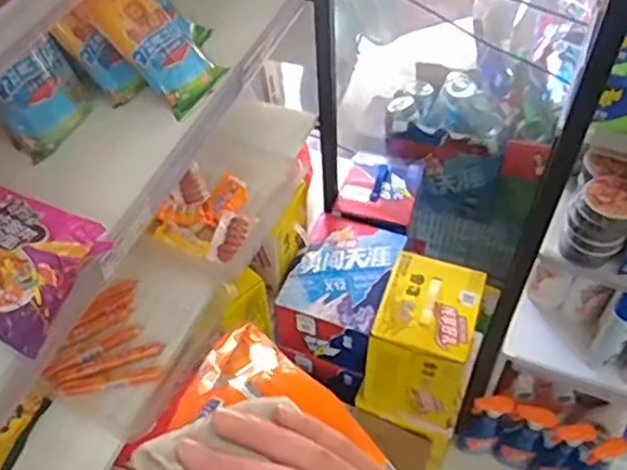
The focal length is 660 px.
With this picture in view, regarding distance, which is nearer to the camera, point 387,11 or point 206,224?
point 206,224

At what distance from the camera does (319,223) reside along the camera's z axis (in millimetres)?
1503

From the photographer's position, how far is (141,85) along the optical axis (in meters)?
0.917

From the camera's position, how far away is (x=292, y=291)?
1.383 m

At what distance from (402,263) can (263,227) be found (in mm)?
310

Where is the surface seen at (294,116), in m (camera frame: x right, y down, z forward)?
(-0.040, -0.241, 1.339)

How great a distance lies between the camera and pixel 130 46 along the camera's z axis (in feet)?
2.869

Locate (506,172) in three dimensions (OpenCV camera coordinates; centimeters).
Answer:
(45.6, -14.7, 158.3)

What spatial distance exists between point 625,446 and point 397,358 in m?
0.585

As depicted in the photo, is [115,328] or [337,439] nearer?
[337,439]

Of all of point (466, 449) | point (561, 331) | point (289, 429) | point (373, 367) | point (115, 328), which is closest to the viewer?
point (289, 429)

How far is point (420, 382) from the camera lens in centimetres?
125.1

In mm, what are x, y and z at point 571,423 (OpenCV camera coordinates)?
(579, 425, 1509)

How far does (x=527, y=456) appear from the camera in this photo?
1584 millimetres

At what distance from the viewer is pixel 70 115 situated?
873 millimetres

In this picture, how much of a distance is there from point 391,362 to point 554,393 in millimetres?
489

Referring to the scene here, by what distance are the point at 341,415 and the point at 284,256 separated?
98.3 cm

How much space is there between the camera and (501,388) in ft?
4.936

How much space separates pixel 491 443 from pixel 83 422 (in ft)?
3.547

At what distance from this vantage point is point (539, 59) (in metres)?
1.542

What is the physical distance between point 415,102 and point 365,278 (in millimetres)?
490

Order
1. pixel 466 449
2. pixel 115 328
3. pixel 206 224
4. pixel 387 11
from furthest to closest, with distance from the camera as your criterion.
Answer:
pixel 387 11 > pixel 466 449 > pixel 206 224 > pixel 115 328

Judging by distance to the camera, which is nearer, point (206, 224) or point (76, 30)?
point (76, 30)
